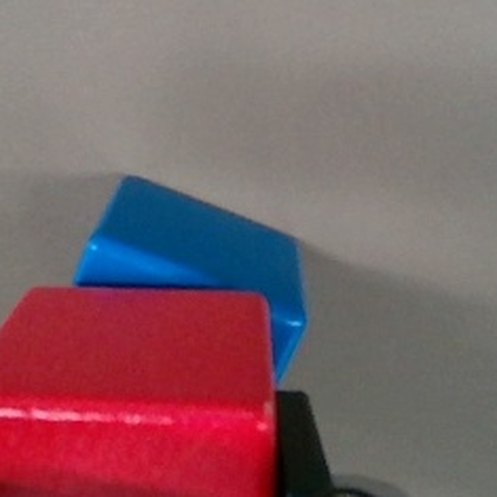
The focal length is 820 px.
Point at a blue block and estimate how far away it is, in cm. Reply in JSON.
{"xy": [155, 240], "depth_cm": 17.8}
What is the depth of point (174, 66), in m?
0.20
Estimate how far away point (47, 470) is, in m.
0.12
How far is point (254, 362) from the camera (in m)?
0.14
